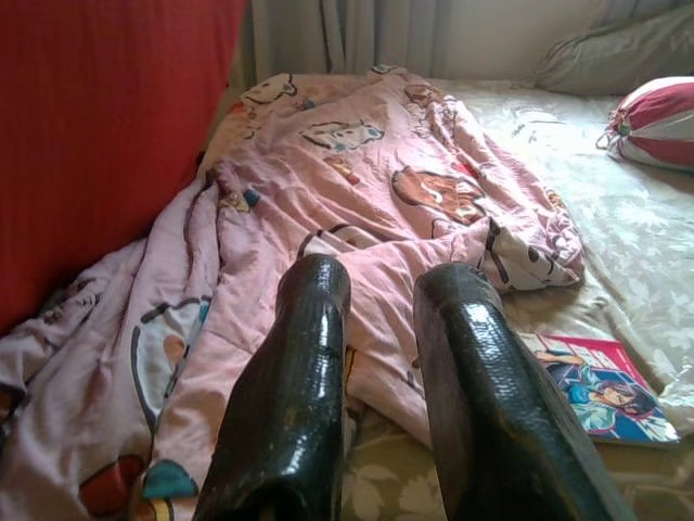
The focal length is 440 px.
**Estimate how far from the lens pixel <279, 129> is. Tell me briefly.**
The distance from the camera to pixel <279, 129> is 1037 millimetres.

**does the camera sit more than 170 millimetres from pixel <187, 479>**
Yes

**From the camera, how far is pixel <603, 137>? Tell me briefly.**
Along the camera's viewing axis, pixel <603, 137> is 1133 millimetres out.

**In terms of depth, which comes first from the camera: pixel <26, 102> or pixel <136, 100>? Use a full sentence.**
The nearer to the camera, of pixel <26, 102> and pixel <136, 100>, is pixel <26, 102>.

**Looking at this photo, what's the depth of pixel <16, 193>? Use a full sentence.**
The estimated depth of pixel <16, 193> from the camera is 369 millimetres.

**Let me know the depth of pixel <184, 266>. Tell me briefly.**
The scene depth at pixel <184, 266> is 589 millimetres.

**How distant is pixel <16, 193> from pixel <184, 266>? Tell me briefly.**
The 3D distance between pixel <184, 266> and pixel <16, 193> comes to 237 millimetres.

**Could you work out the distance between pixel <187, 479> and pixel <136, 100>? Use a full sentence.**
Measured point to point, pixel <187, 479> and pixel <136, 100> are 401 millimetres apart.

